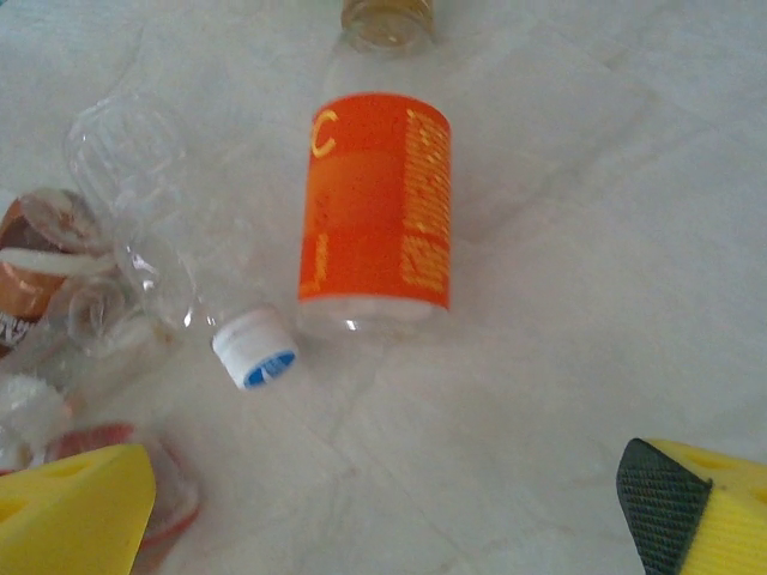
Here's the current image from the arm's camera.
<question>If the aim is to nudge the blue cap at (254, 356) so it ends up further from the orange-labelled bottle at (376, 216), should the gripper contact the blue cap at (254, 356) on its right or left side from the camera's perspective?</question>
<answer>Right.</answer>
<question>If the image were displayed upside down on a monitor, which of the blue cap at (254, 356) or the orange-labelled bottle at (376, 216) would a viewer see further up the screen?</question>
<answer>The blue cap.</answer>
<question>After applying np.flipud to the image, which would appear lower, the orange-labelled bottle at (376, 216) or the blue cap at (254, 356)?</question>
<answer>The orange-labelled bottle.</answer>
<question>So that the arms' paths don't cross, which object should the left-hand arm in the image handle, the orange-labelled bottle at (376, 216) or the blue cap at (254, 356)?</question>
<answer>The blue cap.</answer>
